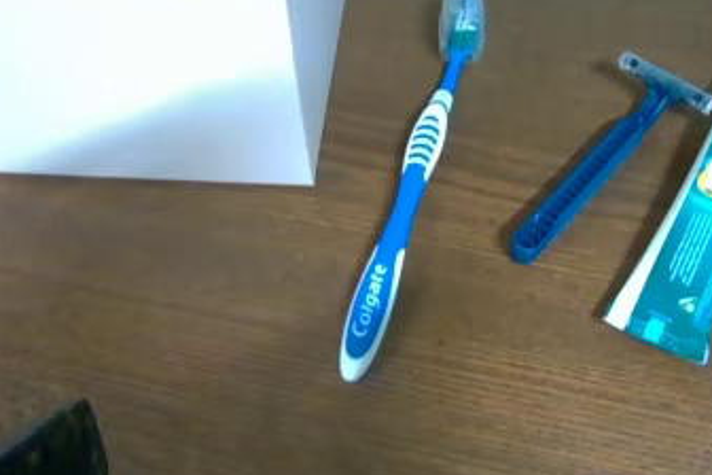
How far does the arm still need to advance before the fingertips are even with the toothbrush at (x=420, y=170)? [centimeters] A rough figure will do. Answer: approx. 17 cm
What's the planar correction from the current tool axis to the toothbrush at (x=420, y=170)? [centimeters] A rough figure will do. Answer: left: 1 cm / down: 3 cm
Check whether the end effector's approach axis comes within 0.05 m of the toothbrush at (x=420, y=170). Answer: yes
